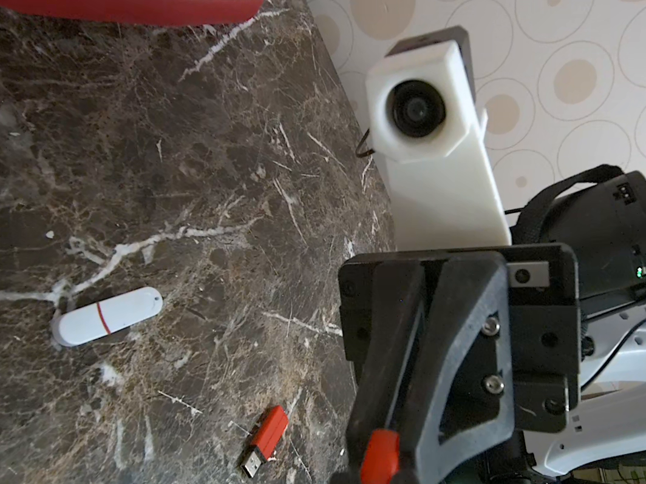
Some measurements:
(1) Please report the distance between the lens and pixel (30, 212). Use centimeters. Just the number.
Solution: 23.2
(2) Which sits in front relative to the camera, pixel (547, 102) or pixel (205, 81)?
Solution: pixel (205, 81)
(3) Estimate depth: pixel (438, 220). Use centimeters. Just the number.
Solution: 17.1
